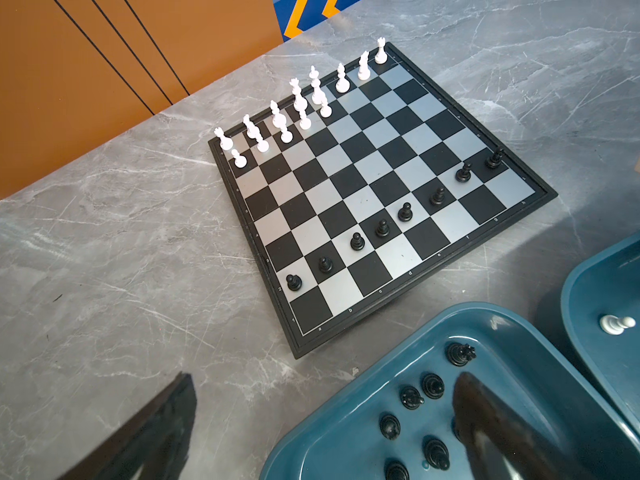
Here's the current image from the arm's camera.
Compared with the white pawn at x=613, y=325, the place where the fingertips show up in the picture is lower.
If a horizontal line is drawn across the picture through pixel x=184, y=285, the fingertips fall below it.
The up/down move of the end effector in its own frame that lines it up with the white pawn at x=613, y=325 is 0.090 m down.
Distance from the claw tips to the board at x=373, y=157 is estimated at 0.292 m.
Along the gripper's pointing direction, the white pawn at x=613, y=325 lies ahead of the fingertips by 0.119 m.
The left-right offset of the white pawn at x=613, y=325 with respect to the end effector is 0.264 m right.
